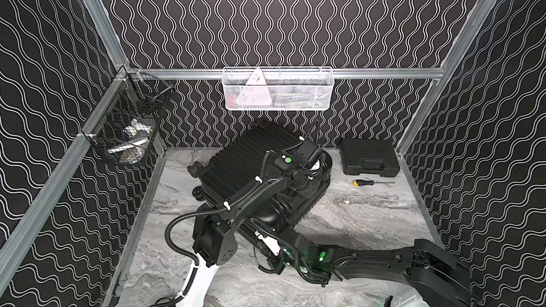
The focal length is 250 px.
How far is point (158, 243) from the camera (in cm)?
92.5
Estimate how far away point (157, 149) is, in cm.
123.5
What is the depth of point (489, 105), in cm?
76.0
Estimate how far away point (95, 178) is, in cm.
79.4
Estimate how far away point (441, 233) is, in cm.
98.3
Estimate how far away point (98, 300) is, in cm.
80.9
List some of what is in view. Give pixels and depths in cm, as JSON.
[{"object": "black wire mesh basket", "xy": [124, 131], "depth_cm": 85.5}, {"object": "black plastic tool case", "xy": [374, 157], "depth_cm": 112.6}, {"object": "yellow black handled screwdriver", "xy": [357, 182], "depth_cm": 107.7}]
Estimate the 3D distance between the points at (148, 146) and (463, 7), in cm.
107.7
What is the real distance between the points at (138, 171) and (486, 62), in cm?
130.7
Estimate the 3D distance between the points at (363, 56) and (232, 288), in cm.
94.2
